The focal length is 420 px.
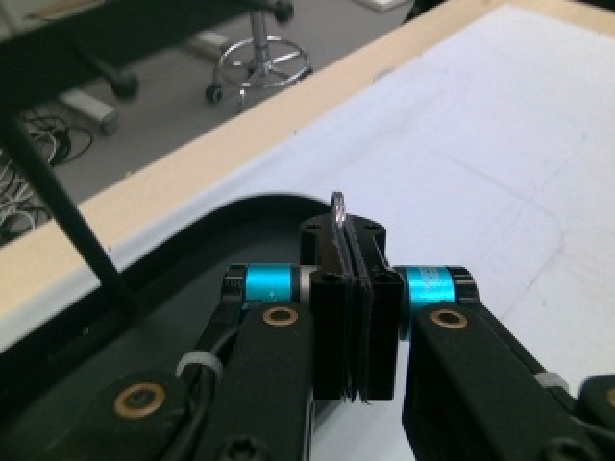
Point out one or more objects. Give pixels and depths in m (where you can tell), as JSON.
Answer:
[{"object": "post", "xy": [68, 218], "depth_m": 0.194}, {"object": "thin metal ring", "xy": [337, 204]}]

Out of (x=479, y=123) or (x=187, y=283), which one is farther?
(x=479, y=123)

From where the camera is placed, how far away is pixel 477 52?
49.9 centimetres

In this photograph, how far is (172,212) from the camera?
0.349 metres

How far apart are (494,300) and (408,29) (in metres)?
0.438

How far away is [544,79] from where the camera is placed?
1.518 feet

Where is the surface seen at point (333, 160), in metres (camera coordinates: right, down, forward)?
(0.023, -0.064, 0.381)

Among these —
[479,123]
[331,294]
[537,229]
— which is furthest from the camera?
[479,123]

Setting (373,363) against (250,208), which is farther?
(250,208)

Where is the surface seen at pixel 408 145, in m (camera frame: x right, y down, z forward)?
(0.095, -0.080, 0.395)

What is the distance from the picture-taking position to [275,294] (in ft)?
0.281

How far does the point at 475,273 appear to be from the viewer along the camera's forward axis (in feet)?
0.996

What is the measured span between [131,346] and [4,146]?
0.155m

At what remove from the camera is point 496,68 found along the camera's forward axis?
47.7 centimetres

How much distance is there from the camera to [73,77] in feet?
0.495

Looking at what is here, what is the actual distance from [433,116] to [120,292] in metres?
0.332

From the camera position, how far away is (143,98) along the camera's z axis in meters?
1.579

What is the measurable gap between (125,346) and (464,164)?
0.312 metres
